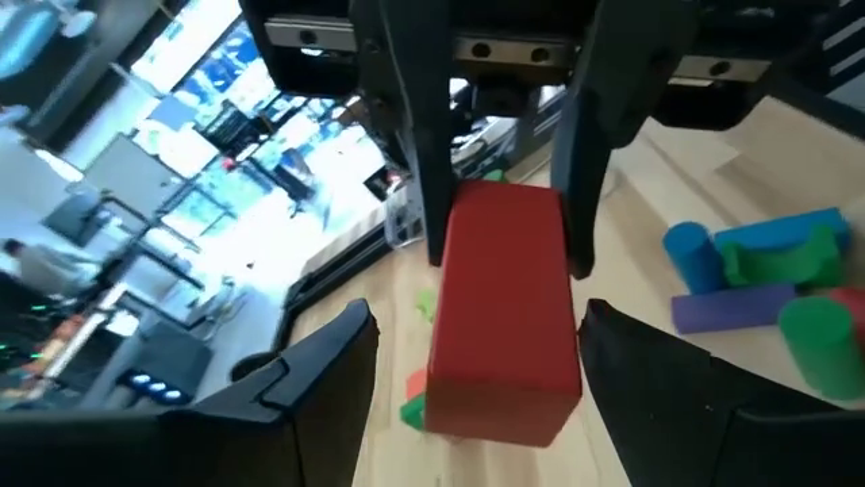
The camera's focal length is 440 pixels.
Operator: In a sideways sweep starting at the far right edge of the camera view, does the gripper line up with the blue block located at x=779, y=234 after or before its current spot?
(A) before (B) after
Robot: (A) before
Operator: If sunlight bounced off a mirror at the red block located at x=503, y=367 and landed on the blue block located at x=779, y=234, which way in the frame would the reflected light travel, right or left?
(A) left (B) right
Robot: (B) right
Operator: If the red block located at x=503, y=367 should be pushed away from the blue cylinder located at x=695, y=256, do the fingers go on its left or right side in the camera image?
(A) right (B) left
Robot: (A) right
Operator: Scanning this photo from bottom to top, which of the purple block located at x=737, y=309 or the blue block located at x=779, y=234 do you reach last?
(A) the purple block (B) the blue block
Robot: (B) the blue block
